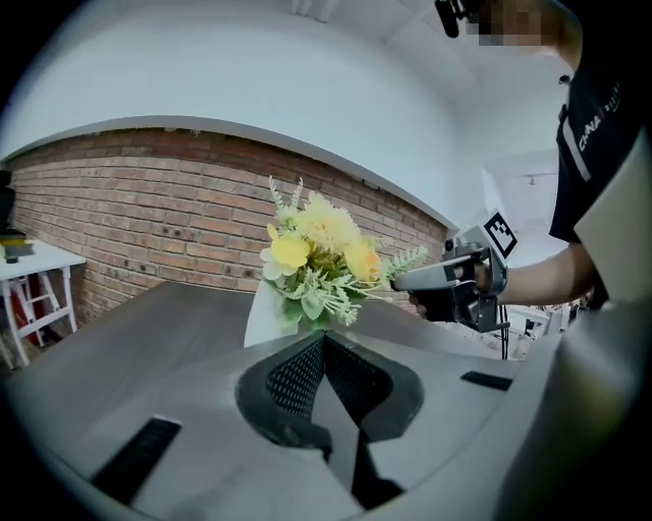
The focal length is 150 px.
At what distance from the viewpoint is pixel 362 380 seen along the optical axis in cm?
6.9

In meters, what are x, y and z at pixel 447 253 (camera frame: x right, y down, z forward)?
(0.198, -0.008, 0.212)

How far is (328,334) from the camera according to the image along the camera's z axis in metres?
0.102

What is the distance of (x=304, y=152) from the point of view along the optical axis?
2.000 ft

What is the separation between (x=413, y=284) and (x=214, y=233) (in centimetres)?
71.4

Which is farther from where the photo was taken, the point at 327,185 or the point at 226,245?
the point at 327,185

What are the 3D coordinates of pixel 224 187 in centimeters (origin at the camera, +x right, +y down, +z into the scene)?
(-43.6, -30.6, 55.8)

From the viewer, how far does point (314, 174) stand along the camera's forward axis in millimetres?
705

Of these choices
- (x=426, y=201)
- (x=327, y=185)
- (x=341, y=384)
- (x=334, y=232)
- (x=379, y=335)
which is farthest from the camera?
(x=426, y=201)

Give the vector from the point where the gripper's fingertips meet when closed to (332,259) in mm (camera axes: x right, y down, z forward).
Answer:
(-2, -52, 36)

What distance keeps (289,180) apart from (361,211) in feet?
1.364

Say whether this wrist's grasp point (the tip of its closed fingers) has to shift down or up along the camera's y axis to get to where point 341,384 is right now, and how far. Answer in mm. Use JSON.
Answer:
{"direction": "down", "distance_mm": 30}

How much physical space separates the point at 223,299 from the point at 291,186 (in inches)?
22.39

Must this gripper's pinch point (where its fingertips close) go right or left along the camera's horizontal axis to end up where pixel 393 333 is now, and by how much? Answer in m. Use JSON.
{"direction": "right", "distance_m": 0.245}

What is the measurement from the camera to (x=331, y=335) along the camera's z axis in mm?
101

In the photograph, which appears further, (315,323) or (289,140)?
(289,140)

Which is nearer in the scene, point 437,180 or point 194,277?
point 194,277

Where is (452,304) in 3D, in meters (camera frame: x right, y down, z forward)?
(0.193, 0.071, 0.190)

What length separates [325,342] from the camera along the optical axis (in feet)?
0.329

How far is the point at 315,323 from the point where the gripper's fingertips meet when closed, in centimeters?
5.0

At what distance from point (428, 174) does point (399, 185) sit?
34.6 centimetres

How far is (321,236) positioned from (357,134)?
2.539 feet

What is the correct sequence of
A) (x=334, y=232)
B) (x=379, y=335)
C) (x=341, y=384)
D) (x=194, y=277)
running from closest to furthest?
(x=341, y=384) < (x=334, y=232) < (x=379, y=335) < (x=194, y=277)

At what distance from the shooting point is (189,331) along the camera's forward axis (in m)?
0.282

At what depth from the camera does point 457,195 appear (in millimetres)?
1037

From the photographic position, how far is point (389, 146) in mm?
704

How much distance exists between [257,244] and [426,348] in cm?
76.7
